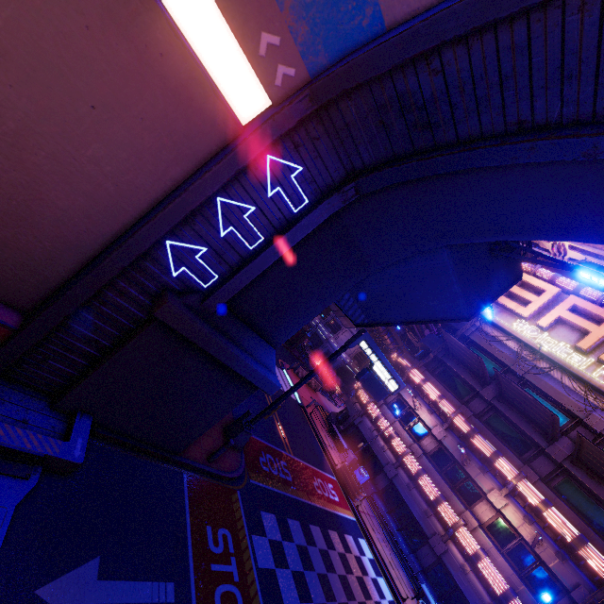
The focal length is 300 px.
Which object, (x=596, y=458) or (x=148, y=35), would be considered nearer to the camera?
(x=148, y=35)

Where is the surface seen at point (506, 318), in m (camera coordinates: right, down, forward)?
(16.49, 1.33, 24.38)

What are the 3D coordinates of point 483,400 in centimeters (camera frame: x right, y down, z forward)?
(1385, 752, 2303)

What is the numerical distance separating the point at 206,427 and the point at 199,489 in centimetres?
206

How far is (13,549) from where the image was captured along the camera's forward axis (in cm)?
509

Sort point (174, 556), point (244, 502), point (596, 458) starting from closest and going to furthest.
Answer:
point (174, 556)
point (244, 502)
point (596, 458)

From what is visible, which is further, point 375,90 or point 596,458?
point 596,458

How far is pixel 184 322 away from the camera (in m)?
6.94

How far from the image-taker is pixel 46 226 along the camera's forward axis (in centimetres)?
605

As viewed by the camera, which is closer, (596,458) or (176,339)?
(176,339)

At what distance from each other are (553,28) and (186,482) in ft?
41.1

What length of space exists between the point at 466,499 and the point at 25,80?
90.7 feet

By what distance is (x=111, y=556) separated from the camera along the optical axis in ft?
20.5

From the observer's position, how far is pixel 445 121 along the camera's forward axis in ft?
18.2

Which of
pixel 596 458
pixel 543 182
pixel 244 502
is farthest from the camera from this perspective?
pixel 596 458

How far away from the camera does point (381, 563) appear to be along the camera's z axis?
55.0 ft

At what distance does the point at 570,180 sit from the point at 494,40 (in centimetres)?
296

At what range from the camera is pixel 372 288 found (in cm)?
1216

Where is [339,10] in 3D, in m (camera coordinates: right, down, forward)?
(0.63, -4.94, 5.13)

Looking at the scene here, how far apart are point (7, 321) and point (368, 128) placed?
27.9 feet

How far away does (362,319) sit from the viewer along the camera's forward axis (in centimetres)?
1420

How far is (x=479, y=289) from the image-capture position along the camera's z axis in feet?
37.1

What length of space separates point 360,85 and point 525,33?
2567 millimetres
